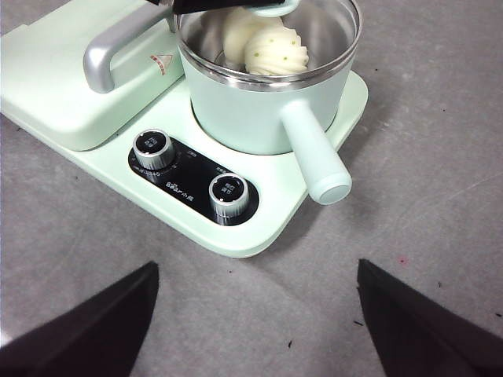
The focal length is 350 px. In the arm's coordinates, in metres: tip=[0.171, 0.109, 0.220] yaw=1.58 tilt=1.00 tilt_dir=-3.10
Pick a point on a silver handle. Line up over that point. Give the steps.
Silver handle: pixel (102, 49)
Where the gripper would land: (267, 372)
Error right in the image ~ -0.139 m
Error up in the image ~ 0.231 m
Image right, in the arm's axes = (cos(yaw), sin(yaw)) = (cos(1.58), sin(1.58)) = (-0.009, 1.000)
Image up, in the arm's axes = (-sin(yaw), cos(yaw)) = (-1.000, -0.009)
Move = error right * image right + error up * image up = -0.139 * (-0.009, 1.000) + 0.231 * (-1.000, -0.009) = (-0.230, -0.141) m
Target = tip + move = (0.171, 0.109) + (-0.230, -0.141) = (-0.059, -0.032) m
Length of the move = sqrt((-0.230)**2 + (-0.141)**2) = 0.270 m
Lined up to begin with (within 0.02 m)? 0.270 >= 0.02, so no
